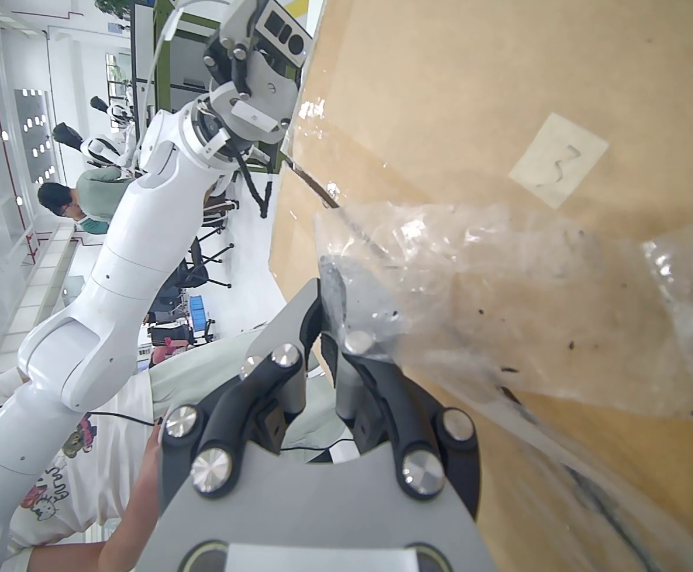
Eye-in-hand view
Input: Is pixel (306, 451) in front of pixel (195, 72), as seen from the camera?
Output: Yes
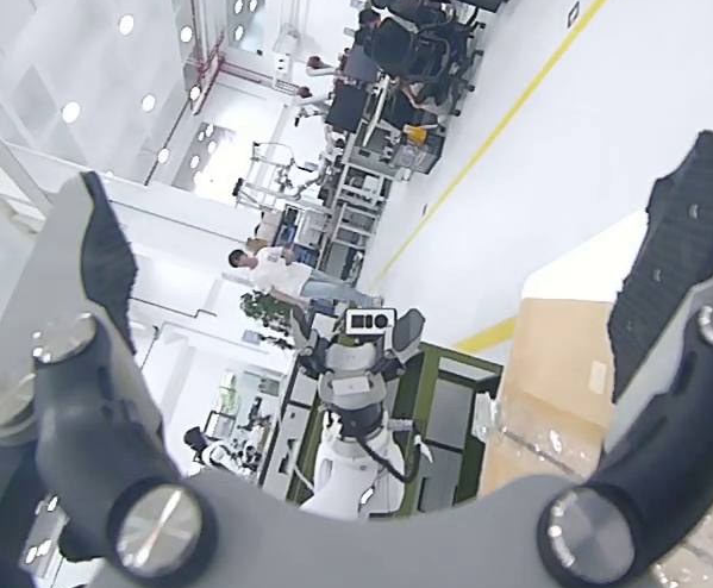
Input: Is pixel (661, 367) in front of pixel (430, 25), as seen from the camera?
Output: Yes
